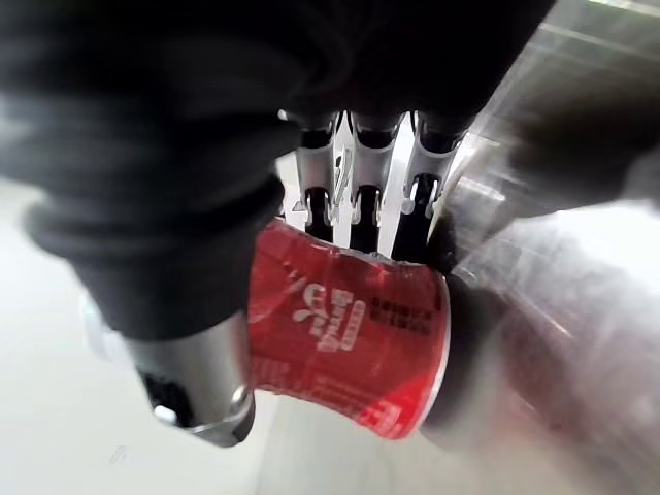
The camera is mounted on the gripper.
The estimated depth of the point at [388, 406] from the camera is ten centimetres.
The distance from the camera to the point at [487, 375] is fifteen centimetres.
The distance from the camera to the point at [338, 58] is six centimetres.
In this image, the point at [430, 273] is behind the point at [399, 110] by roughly four centimetres.
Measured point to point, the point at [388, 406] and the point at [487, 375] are eight centimetres apart.
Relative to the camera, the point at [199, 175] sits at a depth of five centimetres.
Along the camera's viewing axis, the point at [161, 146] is five centimetres out.
